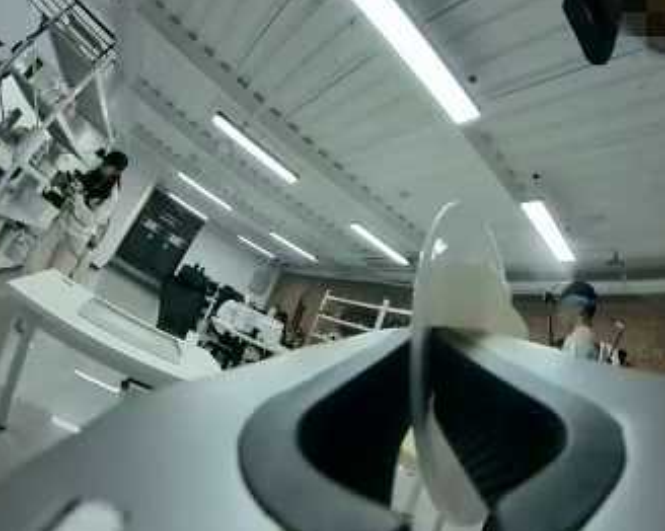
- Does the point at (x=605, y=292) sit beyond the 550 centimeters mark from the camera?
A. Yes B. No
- B
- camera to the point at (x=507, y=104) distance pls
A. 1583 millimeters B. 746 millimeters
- A
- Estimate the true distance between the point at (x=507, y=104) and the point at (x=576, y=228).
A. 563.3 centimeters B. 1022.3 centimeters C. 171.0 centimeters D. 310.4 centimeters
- C
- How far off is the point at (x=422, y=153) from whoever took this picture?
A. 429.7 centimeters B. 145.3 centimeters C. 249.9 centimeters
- C
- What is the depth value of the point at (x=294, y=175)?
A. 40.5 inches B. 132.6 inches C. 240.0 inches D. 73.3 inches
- B
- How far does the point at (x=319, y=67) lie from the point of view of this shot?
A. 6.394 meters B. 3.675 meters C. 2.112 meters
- C
